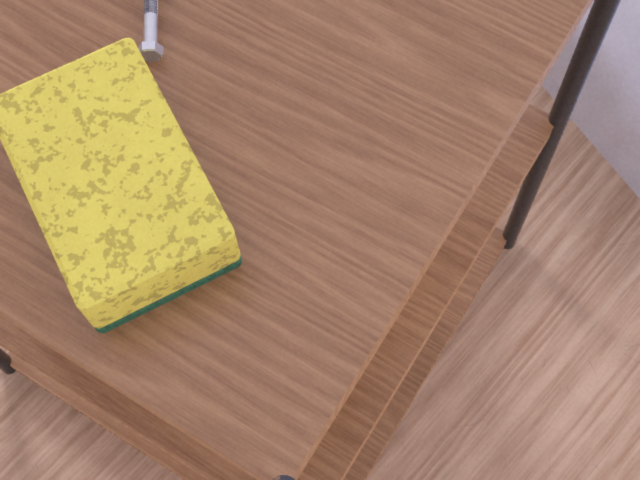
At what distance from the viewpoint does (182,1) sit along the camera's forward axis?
17.49 inches

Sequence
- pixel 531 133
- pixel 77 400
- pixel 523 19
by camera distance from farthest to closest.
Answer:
pixel 77 400, pixel 531 133, pixel 523 19

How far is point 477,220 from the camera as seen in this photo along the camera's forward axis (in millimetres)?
620

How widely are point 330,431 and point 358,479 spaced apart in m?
0.20

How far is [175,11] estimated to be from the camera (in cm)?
44.3

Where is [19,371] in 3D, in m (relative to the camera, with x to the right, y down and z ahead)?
(-0.234, 0.102, 0.798)

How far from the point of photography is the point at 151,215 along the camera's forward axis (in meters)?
0.37

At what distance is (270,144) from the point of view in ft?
1.37

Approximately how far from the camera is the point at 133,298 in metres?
0.37

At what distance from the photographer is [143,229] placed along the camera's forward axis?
37.0cm

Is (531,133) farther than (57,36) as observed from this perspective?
Yes

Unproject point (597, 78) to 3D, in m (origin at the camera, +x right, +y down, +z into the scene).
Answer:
(0.219, -0.127, 0.809)

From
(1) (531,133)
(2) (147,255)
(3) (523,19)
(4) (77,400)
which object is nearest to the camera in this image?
(2) (147,255)

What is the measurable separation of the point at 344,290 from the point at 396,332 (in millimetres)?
206

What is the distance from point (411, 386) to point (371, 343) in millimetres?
409

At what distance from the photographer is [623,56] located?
0.76 m

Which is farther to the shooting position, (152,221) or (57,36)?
(57,36)

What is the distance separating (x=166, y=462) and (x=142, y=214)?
439mm

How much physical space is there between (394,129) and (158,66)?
103mm

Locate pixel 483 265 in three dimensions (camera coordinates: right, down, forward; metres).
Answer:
(0.131, 0.020, 0.821)

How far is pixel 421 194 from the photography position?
1.342 ft

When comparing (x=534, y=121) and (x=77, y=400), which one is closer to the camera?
(x=534, y=121)

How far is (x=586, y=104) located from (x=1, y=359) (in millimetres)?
510
